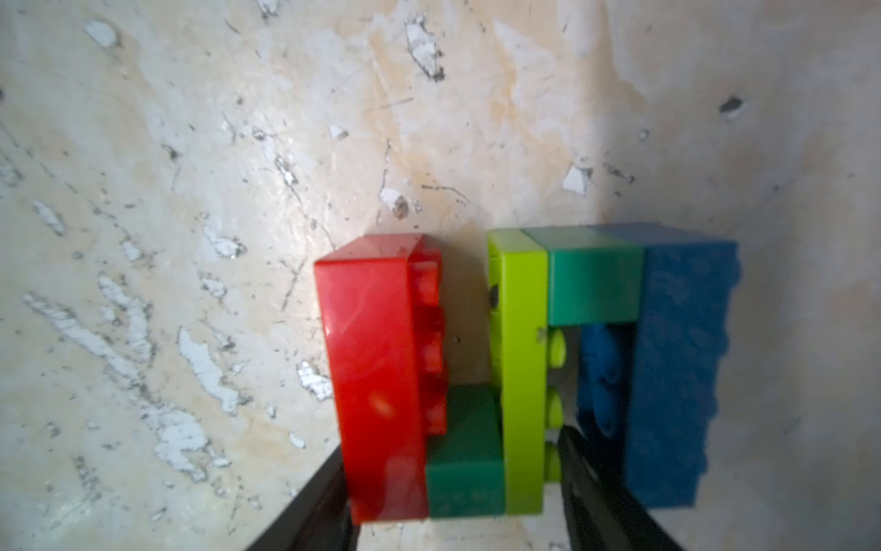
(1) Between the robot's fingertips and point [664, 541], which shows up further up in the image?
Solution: The robot's fingertips
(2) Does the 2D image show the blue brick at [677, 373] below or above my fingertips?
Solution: Above
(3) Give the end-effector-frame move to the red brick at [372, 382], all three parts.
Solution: Left 18 millimeters; up 37 millimeters; back 13 millimeters
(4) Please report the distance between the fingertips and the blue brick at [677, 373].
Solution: 63 millimeters
